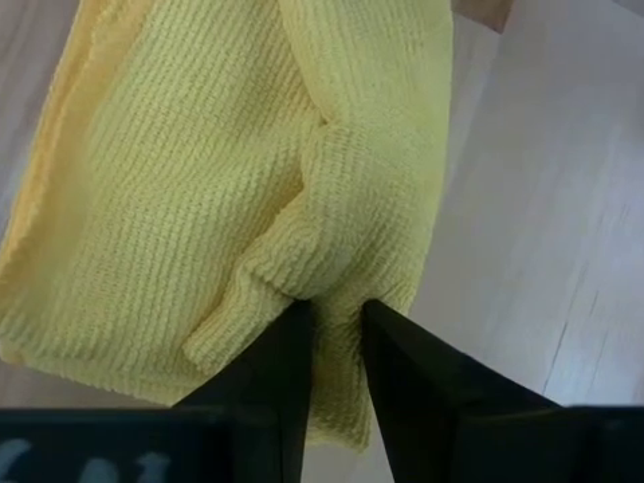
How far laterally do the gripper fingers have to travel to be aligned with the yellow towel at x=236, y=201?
Estimate: 2.2 centimetres to the left.

